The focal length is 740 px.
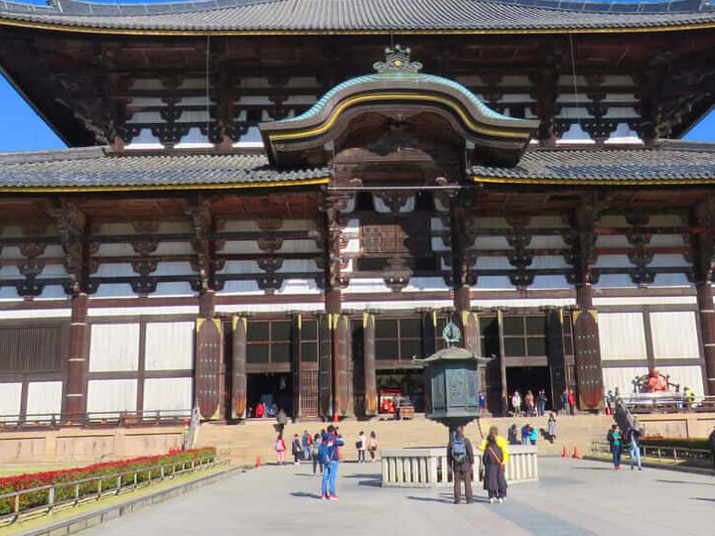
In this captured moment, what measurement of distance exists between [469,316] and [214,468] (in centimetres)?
1072

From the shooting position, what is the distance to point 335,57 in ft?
98.4

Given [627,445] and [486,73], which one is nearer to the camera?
[627,445]

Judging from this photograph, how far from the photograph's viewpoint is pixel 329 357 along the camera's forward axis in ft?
87.6

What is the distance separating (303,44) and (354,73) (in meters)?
2.62

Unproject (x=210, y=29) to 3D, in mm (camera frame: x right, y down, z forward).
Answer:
(-5529, -8987, 27888)

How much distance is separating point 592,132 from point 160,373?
20.0m

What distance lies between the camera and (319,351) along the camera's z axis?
27.0 metres

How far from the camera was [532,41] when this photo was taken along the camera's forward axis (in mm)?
29050

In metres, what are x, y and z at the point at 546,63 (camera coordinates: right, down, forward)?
(7.75, -8.40, 29.83)

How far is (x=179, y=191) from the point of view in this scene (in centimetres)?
2544

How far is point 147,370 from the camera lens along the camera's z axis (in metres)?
27.1

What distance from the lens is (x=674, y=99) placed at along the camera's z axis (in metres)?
30.3

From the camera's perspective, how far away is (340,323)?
88.9ft

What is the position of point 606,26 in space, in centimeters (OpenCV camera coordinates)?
(970, -942, 2827)

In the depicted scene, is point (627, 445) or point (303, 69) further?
point (303, 69)

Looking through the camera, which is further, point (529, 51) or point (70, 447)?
point (529, 51)

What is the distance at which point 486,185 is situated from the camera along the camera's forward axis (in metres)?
26.0

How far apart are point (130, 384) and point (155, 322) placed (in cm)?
238

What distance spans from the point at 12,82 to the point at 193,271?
11.7m

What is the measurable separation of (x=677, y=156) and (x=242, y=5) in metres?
22.4
